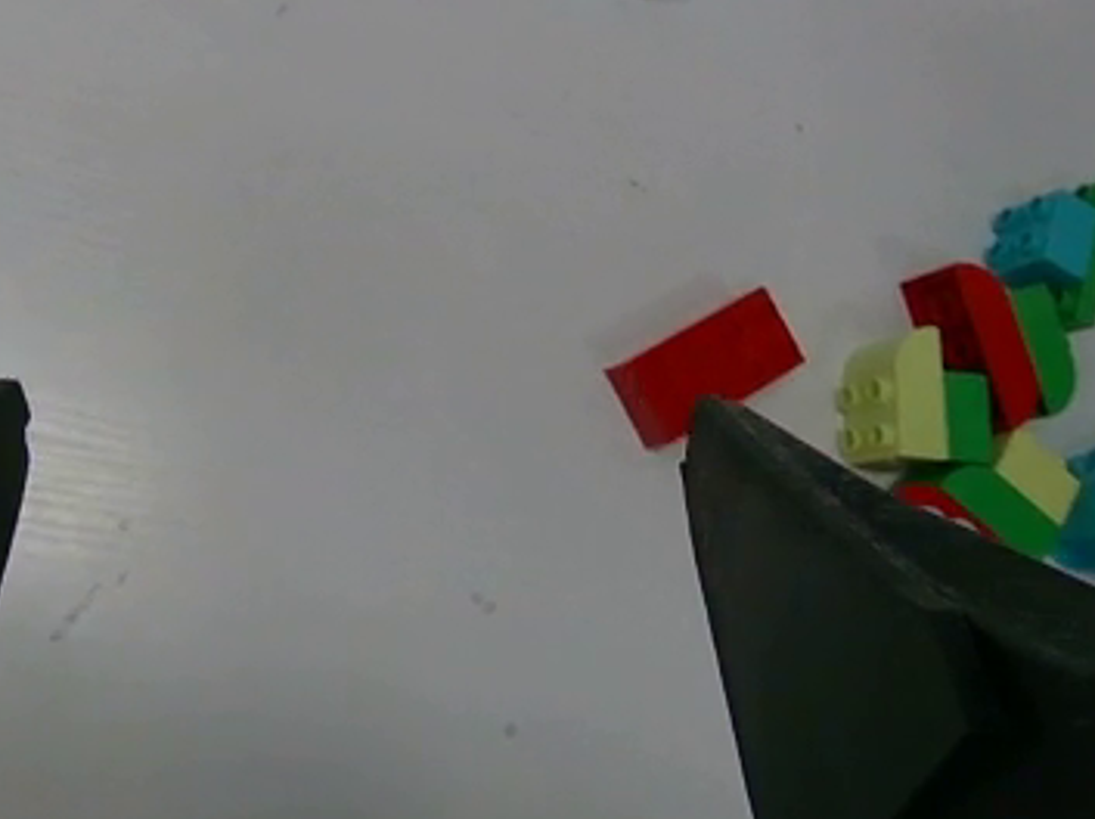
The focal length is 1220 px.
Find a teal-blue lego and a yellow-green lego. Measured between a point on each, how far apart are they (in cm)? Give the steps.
Teal-blue lego: at (1040, 246), depth ≈ 45.8 cm
Yellow-green lego: at (888, 395), depth ≈ 42.4 cm
Offset in the image plane ≈ 8.9 cm
Depth offset = 45.8 - 42.4 = 3.4 cm
Total distance = sqrt(offset in the image plane^2 + depth offset^2) = sqrt(8.9^2 + 3.4^2) = 9.5 cm
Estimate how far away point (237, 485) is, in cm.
38.1
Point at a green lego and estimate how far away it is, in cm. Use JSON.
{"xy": [1074, 302], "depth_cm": 45.5}
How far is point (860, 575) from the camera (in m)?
0.091
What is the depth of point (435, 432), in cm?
40.3
